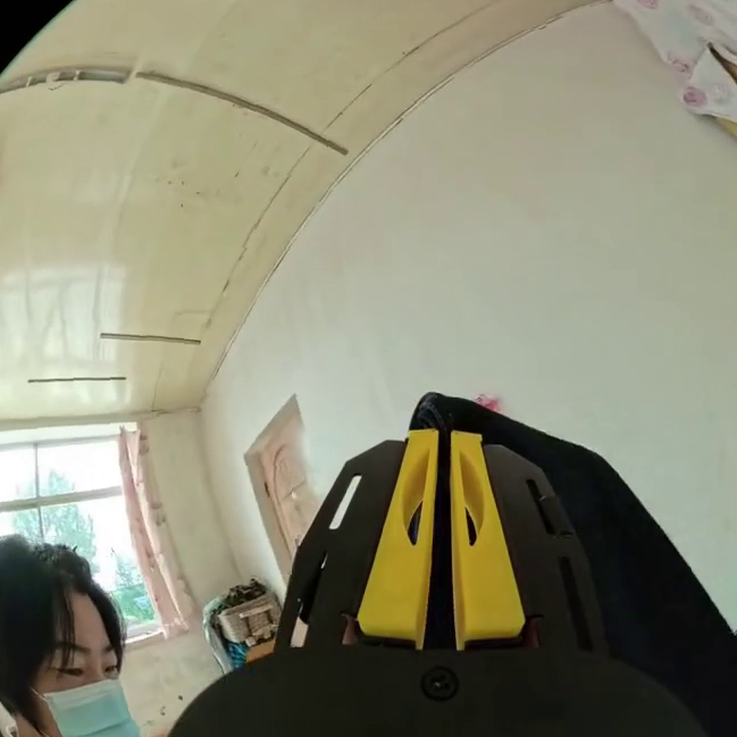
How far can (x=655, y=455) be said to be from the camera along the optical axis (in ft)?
1.835

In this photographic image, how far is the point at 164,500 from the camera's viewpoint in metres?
2.530

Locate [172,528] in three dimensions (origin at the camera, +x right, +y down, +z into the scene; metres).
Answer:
(-1.889, 1.310, 2.431)

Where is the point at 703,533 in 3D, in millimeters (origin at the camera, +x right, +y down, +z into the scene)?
(830, 372, 412)

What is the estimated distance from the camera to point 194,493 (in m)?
2.727

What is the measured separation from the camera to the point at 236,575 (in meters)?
2.465

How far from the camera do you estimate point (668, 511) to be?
0.498 metres

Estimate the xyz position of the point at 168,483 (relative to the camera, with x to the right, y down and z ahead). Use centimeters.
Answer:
(-195.9, 95.1, 264.3)

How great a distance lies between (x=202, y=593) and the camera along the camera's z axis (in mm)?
2214

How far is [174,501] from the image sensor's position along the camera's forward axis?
2581mm

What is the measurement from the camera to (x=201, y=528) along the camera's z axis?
2.576 meters

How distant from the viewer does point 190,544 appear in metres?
2.433
